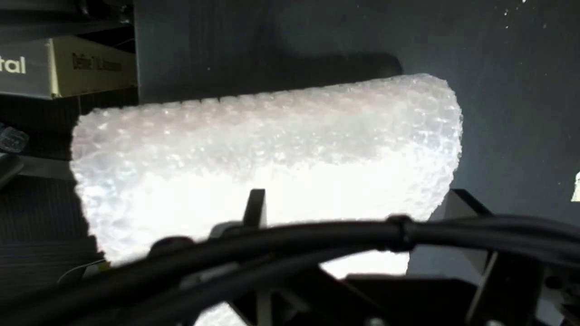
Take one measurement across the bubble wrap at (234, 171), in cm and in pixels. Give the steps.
Actual span ~ 21.2 cm
Opposite edges: (76, 190), (460, 146)
Apparent span = sqrt((460 - 76)**2 + (190 - 146)**2) = 387 px
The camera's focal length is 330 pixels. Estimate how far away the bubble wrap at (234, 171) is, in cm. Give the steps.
Distance from the camera = focal length * actual span / apparent span = 330 * 21.2 / 387 = 18.1 cm
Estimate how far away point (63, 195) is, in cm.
102.0
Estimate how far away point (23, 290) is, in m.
1.120
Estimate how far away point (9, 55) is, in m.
0.259
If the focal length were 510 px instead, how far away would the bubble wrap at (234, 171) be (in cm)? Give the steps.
Distance from the camera = focal length * actual span / apparent span = 510 * 21.2 / 387 = 27.9 cm
